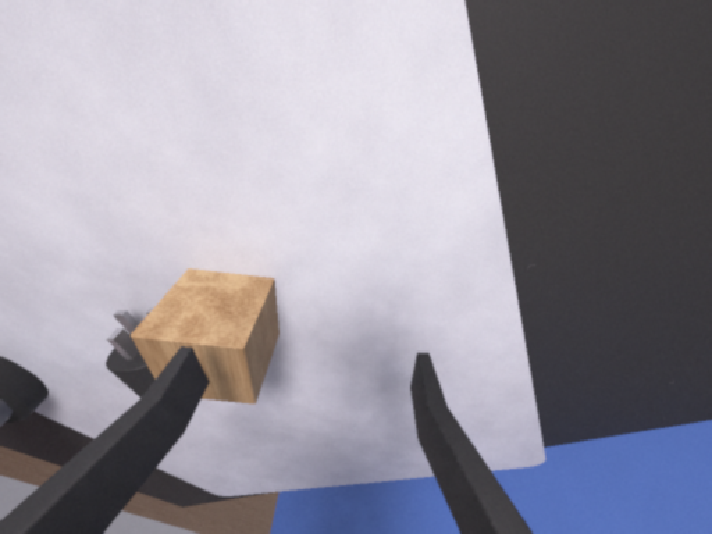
Question: Depth estimate for the cube @ (x=216, y=330), please. Round it. Answer in a sentence.
Answer: The photo places the cube @ (x=216, y=330) at a depth of 5 inches.

Question: How do pixel (x=444, y=520) and pixel (x=657, y=73) compare, which is closer to the camera? Answer in a sentence.
Answer: Of the two, pixel (x=444, y=520) and pixel (x=657, y=73), the one nearest the camera is pixel (x=657, y=73).

Question: Depth of pixel (x=547, y=430) from the viewer? Round it. Answer in a sentence.
Answer: The z-distance from the camera to pixel (x=547, y=430) is 10 inches.

Question: I need to know which is nearer the camera, pixel (x=312, y=242) or pixel (x=242, y=84). Answer in a sentence.
Answer: Of pixel (x=312, y=242) and pixel (x=242, y=84), the camera is closer to pixel (x=242, y=84).

Question: Less than 3 inches from the camera: is that where pixel (x=50, y=32) is?
Answer: No.

Question: In this picture, how far from the camera is pixel (x=612, y=248)? Round it. Answer in a sentence.
Answer: As far as I can tell, pixel (x=612, y=248) is 5 inches from the camera.

